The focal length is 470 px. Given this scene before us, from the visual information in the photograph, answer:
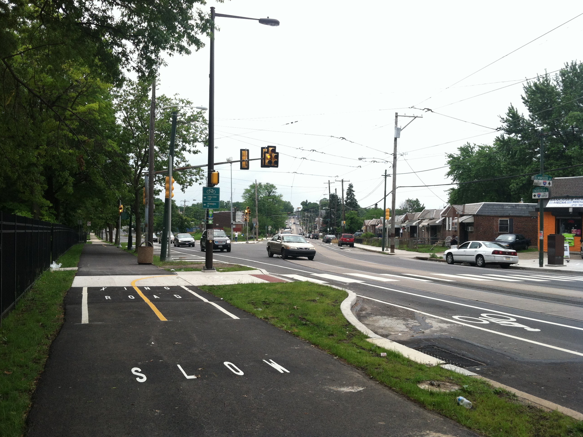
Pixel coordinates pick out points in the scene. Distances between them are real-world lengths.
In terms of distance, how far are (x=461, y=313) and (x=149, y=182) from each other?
62.4ft

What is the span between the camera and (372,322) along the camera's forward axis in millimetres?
9767

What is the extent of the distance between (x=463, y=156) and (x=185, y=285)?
61.2 m

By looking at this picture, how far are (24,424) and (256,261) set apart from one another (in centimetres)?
2377

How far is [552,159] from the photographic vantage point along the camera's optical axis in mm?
51866

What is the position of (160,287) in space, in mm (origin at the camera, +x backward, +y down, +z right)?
(-14223, 2086, -3928)

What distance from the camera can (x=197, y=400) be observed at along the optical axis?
4.98m

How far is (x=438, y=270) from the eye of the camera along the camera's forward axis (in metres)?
23.7

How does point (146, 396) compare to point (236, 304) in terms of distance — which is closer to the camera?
point (146, 396)

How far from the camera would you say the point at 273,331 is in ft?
27.8

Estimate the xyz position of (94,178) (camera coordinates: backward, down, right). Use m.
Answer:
(-28.10, -2.36, -11.66)

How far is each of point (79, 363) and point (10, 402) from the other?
1606 millimetres

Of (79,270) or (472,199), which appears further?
(472,199)

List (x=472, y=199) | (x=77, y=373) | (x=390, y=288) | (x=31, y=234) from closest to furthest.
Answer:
1. (x=77, y=373)
2. (x=31, y=234)
3. (x=390, y=288)
4. (x=472, y=199)

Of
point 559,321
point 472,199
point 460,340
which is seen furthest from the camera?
point 472,199

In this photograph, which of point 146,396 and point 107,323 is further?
point 107,323

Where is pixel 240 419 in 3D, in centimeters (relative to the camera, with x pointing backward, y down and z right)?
(-453, 192, -49)

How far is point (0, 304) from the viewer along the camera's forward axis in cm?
818

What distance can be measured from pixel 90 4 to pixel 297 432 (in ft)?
31.7

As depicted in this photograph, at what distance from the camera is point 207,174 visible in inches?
769

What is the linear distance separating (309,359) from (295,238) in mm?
24435

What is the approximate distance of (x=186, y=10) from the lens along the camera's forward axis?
10.6 meters

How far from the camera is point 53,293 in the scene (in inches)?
484
